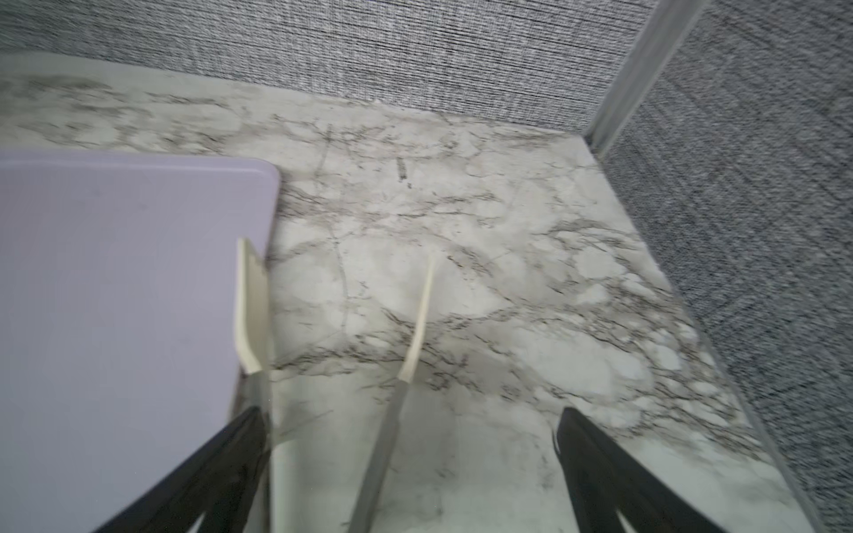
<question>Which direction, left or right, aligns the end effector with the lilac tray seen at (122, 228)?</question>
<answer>Left</answer>
